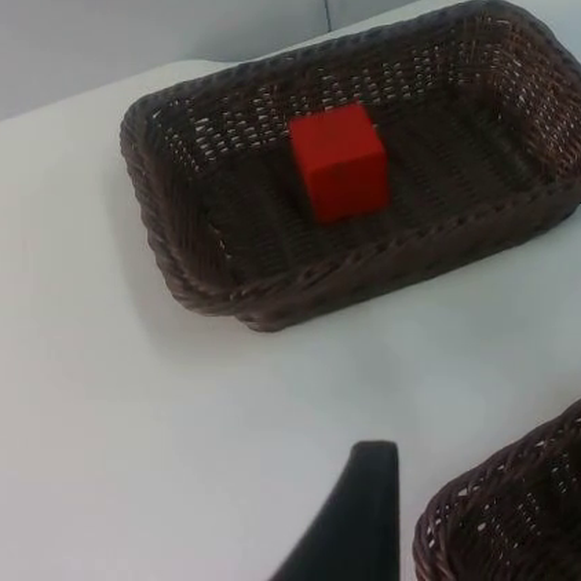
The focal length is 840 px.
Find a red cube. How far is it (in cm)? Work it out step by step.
Position in the image: (339, 163)
Edges: (327, 111), (356, 214)
Span in the image = √((356 - 327)² + (214 - 111)²) = 107 px
True span ≈ 6.8 cm
Depth = focal length · true span / span in the image = 840 · 6.8 / 107 = 53.4 cm
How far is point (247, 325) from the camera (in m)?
0.51
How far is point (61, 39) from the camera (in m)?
0.62
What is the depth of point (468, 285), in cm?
53.3
